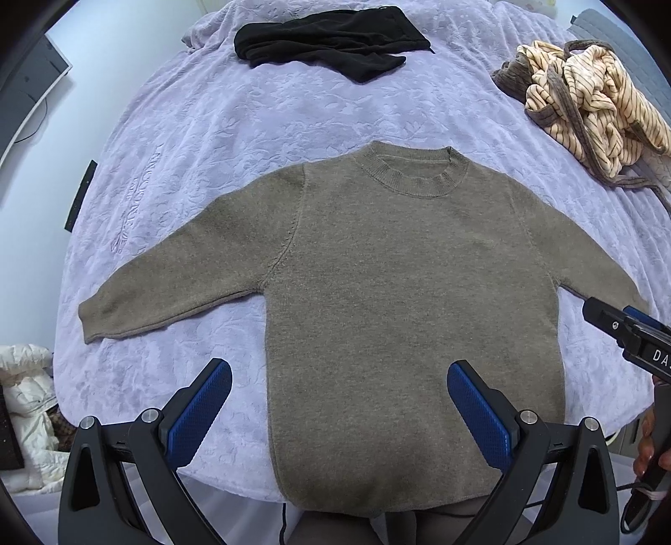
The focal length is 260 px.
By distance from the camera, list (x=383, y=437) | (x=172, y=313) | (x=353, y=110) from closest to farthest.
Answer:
1. (x=383, y=437)
2. (x=172, y=313)
3. (x=353, y=110)

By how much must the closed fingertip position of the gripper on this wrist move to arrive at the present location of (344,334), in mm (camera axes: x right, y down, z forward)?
(9, 20, 156)

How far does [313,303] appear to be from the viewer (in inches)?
11.66

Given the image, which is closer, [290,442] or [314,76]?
[290,442]

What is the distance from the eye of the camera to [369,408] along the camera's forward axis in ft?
0.856

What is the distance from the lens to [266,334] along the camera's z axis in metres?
0.286

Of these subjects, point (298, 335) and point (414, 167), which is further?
point (414, 167)

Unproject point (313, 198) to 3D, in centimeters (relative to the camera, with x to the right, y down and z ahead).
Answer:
(-3.1, -11.6, 33.1)

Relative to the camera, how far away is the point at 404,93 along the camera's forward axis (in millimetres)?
390

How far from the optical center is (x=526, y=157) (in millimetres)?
345

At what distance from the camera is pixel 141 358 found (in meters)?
0.294

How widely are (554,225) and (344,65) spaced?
505 millimetres

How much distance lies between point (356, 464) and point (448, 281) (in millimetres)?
241

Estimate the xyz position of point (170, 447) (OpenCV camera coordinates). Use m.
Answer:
(-0.051, 0.049, 0.055)

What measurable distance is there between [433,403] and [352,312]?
0.142 meters

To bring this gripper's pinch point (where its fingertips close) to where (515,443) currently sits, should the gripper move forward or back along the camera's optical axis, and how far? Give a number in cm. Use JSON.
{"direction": "back", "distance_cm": 7.7}

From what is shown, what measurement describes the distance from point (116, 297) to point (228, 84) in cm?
50.8

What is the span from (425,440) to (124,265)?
501 millimetres

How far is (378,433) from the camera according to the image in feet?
0.819

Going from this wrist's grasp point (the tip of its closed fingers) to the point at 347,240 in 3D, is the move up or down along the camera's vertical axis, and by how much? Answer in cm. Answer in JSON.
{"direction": "up", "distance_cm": 8.9}

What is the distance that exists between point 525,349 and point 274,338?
31.8 cm

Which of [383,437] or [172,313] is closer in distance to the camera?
[383,437]

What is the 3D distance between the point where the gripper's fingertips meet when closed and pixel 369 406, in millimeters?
167

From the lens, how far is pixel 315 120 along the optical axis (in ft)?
1.226

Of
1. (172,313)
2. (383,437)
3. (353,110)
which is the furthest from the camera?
(353,110)

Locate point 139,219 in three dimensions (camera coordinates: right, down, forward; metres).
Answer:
(-0.343, -0.114, 0.343)

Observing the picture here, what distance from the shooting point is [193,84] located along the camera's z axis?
0.446 metres
